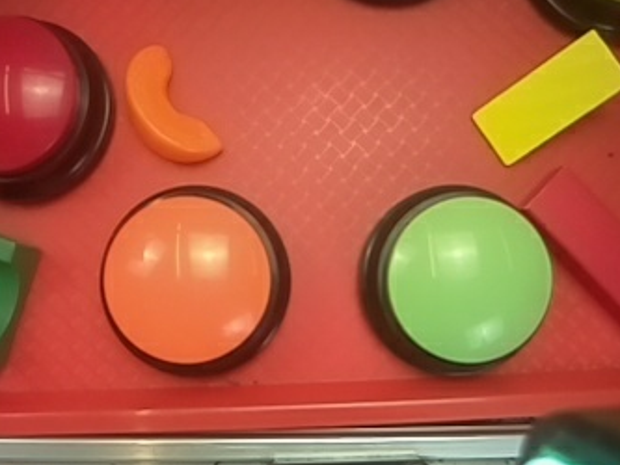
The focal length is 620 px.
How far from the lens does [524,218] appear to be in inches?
10.53

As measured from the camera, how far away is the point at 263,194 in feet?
0.98

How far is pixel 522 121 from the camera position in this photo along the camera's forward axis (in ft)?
0.98

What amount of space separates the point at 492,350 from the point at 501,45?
154mm

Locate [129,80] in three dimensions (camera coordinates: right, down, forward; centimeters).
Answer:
(-8.5, -7.2, 29.3)

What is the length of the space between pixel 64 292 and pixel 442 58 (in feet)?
0.71

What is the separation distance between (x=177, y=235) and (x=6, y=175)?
8.9cm

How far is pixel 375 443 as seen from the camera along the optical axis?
0.924 feet

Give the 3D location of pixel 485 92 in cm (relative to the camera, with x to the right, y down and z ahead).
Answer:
(8.6, -7.0, 31.1)

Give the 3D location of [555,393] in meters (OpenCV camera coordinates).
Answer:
(0.115, 0.075, 0.283)

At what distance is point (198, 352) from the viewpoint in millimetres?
261

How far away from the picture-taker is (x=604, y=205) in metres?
0.29

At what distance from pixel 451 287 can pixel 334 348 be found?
0.210 ft

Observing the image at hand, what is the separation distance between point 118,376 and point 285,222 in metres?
0.11

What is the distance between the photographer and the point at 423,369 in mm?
285

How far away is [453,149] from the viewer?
306 millimetres

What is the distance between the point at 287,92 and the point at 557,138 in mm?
135

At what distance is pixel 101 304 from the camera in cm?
28.9

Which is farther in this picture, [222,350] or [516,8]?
[516,8]
